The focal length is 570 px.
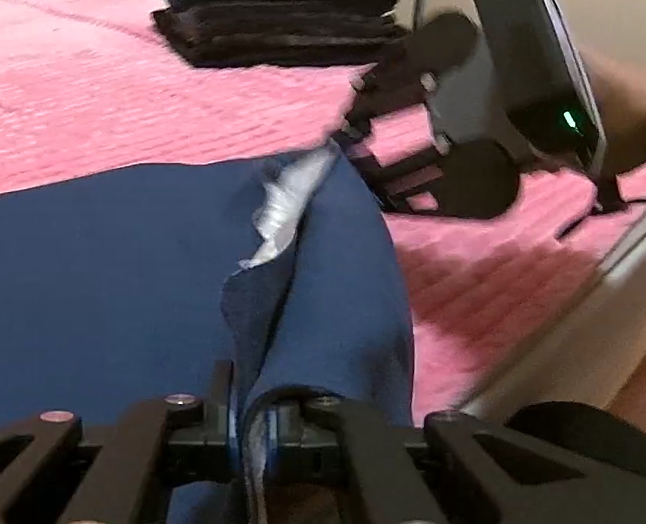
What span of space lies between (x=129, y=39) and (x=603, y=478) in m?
0.91

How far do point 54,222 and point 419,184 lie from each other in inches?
9.03

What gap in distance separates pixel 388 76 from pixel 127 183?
7.67 inches

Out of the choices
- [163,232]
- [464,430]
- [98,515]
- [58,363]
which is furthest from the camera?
[163,232]

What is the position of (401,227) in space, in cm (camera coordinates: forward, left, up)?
(42.9, -6.0, 2.6)

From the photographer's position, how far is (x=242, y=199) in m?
0.39

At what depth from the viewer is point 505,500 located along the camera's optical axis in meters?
0.07

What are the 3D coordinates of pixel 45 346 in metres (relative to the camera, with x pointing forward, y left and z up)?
(0.259, 0.137, -0.044)

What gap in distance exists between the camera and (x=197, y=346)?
0.27 metres

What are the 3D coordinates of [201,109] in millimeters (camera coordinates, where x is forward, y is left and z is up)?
(598, 131, 167)

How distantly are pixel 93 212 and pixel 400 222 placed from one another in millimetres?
226

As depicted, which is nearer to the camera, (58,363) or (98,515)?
(98,515)

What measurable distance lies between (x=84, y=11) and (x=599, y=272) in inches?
39.72

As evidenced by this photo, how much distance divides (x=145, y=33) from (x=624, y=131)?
0.79 metres

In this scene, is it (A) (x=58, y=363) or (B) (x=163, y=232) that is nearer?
(A) (x=58, y=363)

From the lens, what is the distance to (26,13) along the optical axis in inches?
38.27

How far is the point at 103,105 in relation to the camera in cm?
58.8

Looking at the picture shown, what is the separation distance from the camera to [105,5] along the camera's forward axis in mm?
1021

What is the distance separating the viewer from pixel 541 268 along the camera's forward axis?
1.338 feet

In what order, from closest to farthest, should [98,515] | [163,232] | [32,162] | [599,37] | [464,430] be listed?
[98,515] → [464,430] → [163,232] → [32,162] → [599,37]

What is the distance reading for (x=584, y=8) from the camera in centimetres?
143.3

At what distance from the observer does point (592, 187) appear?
54.4 cm

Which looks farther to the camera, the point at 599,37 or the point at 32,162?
the point at 599,37
